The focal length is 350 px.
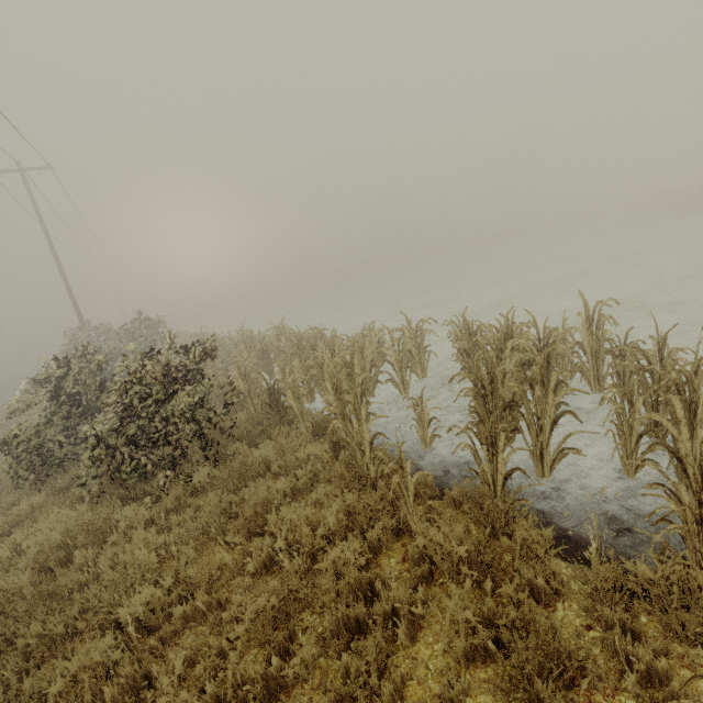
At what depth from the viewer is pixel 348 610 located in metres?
3.33

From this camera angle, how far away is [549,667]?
2.43 metres

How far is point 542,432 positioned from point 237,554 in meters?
4.37

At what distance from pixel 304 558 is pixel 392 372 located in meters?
7.25

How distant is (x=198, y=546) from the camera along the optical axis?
485 centimetres

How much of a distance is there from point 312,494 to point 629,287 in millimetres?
14885

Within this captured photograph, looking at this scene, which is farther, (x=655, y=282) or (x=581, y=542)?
(x=655, y=282)

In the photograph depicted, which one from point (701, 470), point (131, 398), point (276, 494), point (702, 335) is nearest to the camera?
point (701, 470)

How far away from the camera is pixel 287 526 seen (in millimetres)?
4281

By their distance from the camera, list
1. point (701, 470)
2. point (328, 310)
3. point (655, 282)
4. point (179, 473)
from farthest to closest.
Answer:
point (328, 310) > point (655, 282) > point (179, 473) > point (701, 470)

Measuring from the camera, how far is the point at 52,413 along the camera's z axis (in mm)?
7840

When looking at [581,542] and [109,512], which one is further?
[109,512]

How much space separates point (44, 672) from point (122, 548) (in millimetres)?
1899

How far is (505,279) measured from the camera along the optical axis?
882 inches

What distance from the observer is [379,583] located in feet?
10.8

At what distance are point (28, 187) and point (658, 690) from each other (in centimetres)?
2727

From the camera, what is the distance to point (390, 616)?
3.30 meters

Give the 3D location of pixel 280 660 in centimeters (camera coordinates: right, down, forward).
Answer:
(-60, 262, 298)

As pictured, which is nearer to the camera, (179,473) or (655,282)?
(179,473)

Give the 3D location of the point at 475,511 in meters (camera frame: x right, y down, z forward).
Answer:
(1.36, 1.76, 3.86)

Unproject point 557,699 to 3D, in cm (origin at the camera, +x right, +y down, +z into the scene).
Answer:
(135, 229, 231)

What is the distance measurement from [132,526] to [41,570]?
1216 mm
